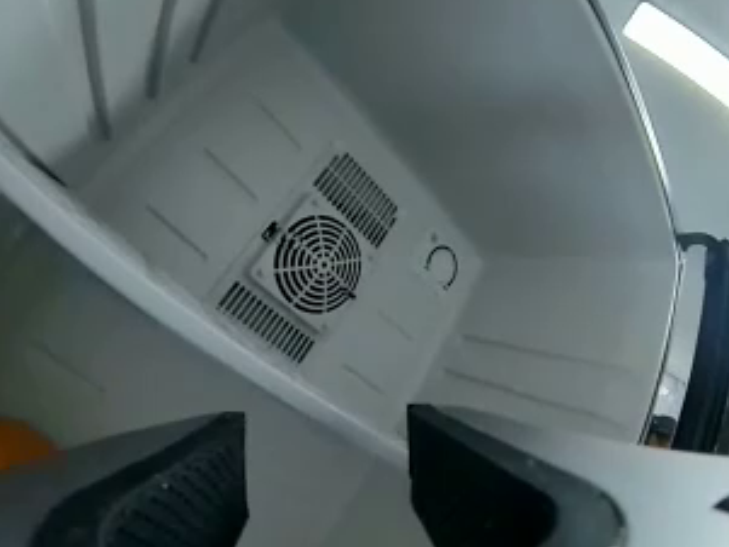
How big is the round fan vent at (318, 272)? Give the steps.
Physical size ~ 8.0 cm
Edge pixels: (318, 214), (318, 313)
Size in pixels = 313 - 214 = 99 px
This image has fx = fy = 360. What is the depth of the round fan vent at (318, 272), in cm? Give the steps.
Distance = focal length * physical size / size in pixels = 360 * 8.0 / 99 = 29.1 cm
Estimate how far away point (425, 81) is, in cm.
26.5
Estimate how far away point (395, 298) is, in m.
0.337
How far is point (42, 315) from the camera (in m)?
0.193
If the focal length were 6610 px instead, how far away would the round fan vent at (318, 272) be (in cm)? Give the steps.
Distance = focal length * physical size / size in pixels = 6610 * 8.0 / 99 = 534.1 cm
